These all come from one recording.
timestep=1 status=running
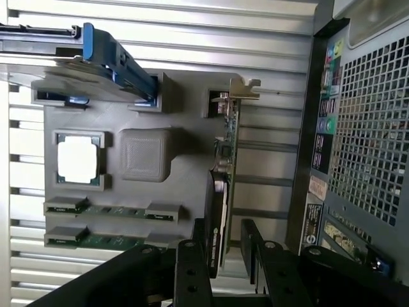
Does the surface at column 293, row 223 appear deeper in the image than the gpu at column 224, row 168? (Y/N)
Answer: Y
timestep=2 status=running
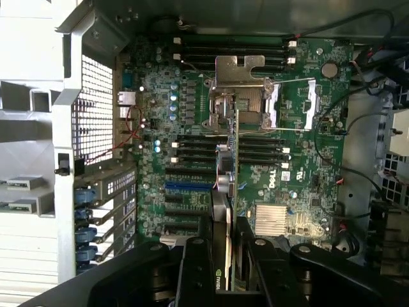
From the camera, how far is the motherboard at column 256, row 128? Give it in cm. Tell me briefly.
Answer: It's about 34.1 cm away.
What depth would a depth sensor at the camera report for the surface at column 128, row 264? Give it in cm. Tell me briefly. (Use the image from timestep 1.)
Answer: Looks like 9.1 cm.
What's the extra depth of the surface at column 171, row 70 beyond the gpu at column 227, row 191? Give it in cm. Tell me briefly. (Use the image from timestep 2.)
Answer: by 18.5 cm
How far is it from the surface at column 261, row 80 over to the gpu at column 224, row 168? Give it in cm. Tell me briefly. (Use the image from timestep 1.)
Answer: Close to 12.3 cm.
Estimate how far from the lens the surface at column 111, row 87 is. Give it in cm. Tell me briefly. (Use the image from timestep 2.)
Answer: Estimated at 31.0 cm.
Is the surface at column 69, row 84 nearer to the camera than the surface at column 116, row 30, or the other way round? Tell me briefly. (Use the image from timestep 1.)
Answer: The surface at column 69, row 84 sits closer.
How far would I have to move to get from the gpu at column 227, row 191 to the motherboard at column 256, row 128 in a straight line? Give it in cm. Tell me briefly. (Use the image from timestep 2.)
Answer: Close to 20.2 cm.
